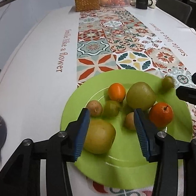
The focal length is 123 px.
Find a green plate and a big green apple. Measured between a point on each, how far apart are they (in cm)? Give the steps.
Green plate: at (93, 168), depth ≈ 13.3 cm
Big green apple: at (140, 95), depth ≈ 18.2 cm
Gap across the image ≈ 11.7 cm
Depth gap = 18.2 − 13.3 = 4.9 cm
Distance = √(gap across the image² + depth gap²) = √(11.7² + 4.9²) = 12.7 cm
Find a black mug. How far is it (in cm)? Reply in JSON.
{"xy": [143, 1], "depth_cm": 68.6}
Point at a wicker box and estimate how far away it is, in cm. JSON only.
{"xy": [87, 1], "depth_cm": 64.9}
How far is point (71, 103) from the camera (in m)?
0.202
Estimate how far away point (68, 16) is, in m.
0.625
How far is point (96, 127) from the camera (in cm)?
14.3
